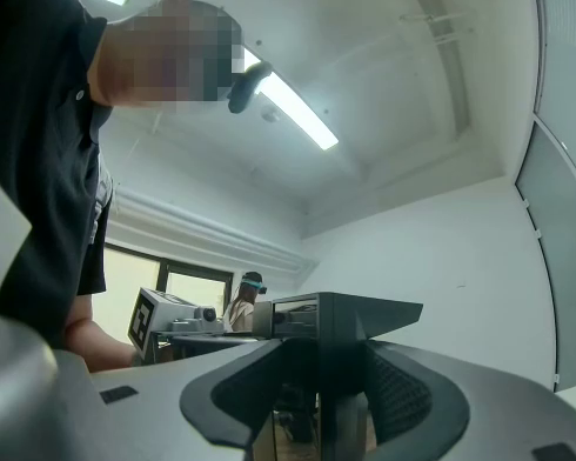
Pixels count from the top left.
Depth of the point at <194, 279> from the viewer (feet)?
The range from the camera to the point at <194, 279> is 7.1 ft.
Depth reading at the point at <241, 166> (feet)?
From where the picture was taken, the point at <241, 166> is about 9.1 ft away.
Does the gap between the lens and the point at <434, 187> exceed 4 ft?
yes
How far does the camera sit from the point at <305, 186> (feet)?
The point at <305, 186> has a depth from the camera of 10.2 ft.
Depth to the point at <402, 226>, please. Give it in feet.
From the viewpoint of this photo, the point at <402, 226> is 6.2 ft away.
Give me the range from the camera to the point at <267, 113>. Give it in feet.
Relative to the camera, the point at <267, 113> sits at a depth of 5.2 ft.
Estimate how far from the lens the point at <254, 141> is. Give it in feet.
The z-distance from the camera to the point at <254, 141> is 8.0 ft.
Please estimate how far the point at <254, 141> lies from the point at <402, 226>. Give it in feet.
The direct distance between the point at <254, 141> and the point at <402, 226> works out to 7.5 ft.
